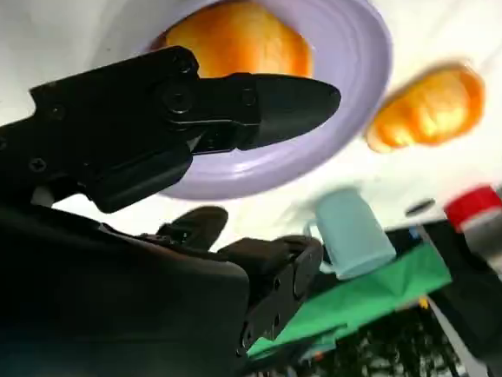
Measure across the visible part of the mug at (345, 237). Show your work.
Actual size ≈ 11.4 cm
Opposite edges: (325, 196), (364, 273)
Apparent size = √((364 - 325)² + (273 - 196)²) = 86 px
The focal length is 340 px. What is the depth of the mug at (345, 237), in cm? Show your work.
Depth = focal length · actual size / apparent size = 340 · 11.4 / 86 = 45.1 cm
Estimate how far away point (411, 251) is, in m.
1.011
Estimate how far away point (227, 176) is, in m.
0.302
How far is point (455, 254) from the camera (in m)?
1.226
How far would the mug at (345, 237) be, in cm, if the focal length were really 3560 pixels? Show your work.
Depth = focal length · actual size / apparent size = 3560 · 11.4 / 86 = 471.9 cm
